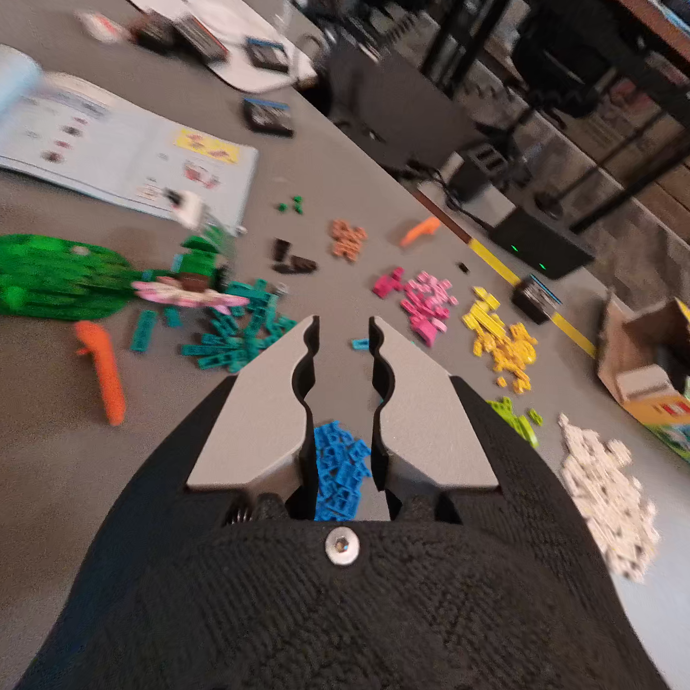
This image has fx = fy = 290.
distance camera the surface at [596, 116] 2.645 m
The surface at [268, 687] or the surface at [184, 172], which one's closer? the surface at [268, 687]
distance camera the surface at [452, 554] 0.049 m
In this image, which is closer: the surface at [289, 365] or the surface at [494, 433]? the surface at [494, 433]
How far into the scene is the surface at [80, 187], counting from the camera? 0.233 m
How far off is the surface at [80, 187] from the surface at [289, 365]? 0.271 m
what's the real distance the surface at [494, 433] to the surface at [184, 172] 0.339 m
